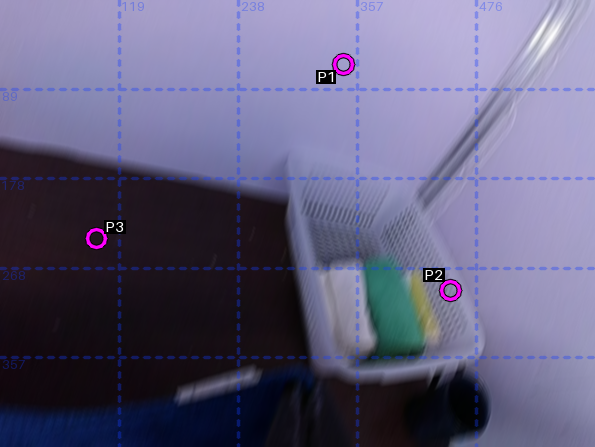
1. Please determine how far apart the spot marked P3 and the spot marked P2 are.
52.0 cm
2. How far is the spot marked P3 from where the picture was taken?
36.0 cm
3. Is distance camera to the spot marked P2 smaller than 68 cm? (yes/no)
yes
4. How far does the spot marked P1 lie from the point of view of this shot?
41.3 cm
